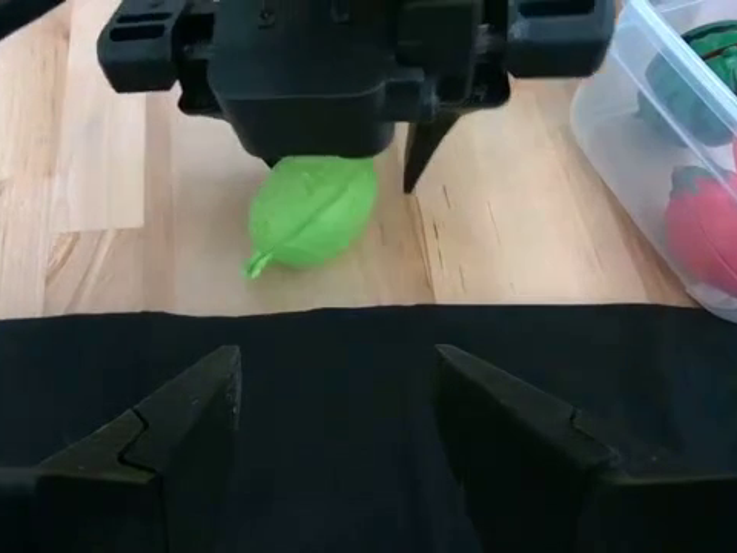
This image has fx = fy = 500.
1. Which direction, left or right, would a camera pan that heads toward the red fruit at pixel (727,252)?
right
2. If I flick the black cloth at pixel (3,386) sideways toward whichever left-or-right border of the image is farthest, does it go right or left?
right
